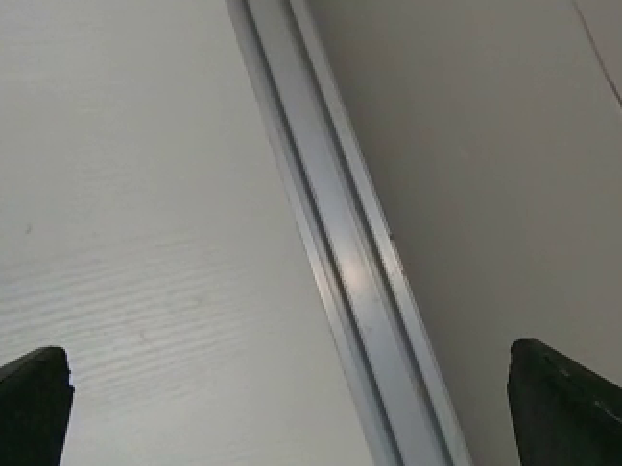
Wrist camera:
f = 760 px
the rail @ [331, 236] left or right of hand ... Right.
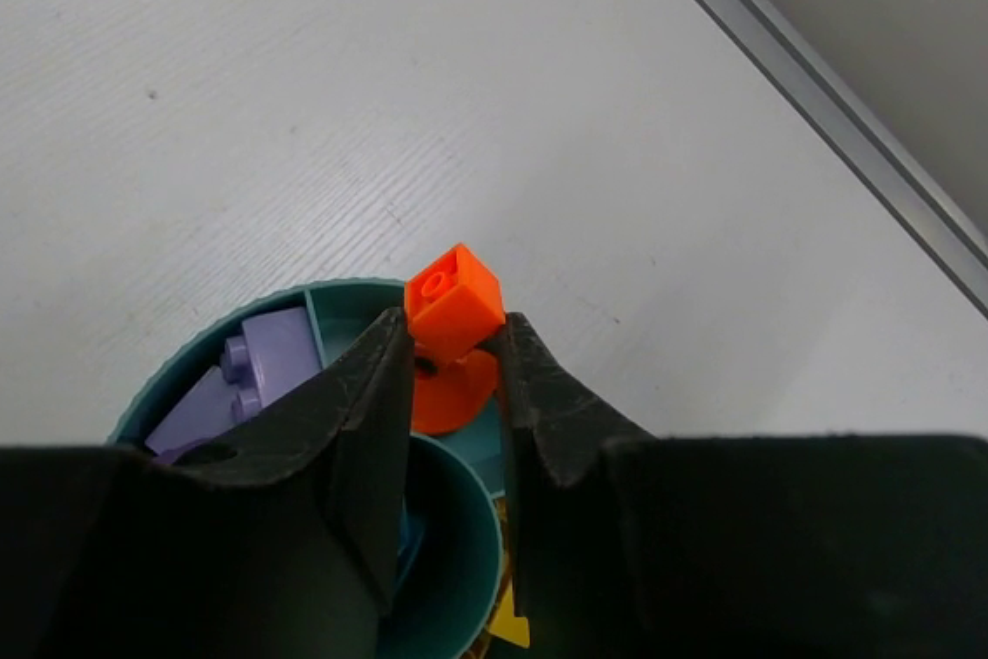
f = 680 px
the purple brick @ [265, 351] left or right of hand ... Left.
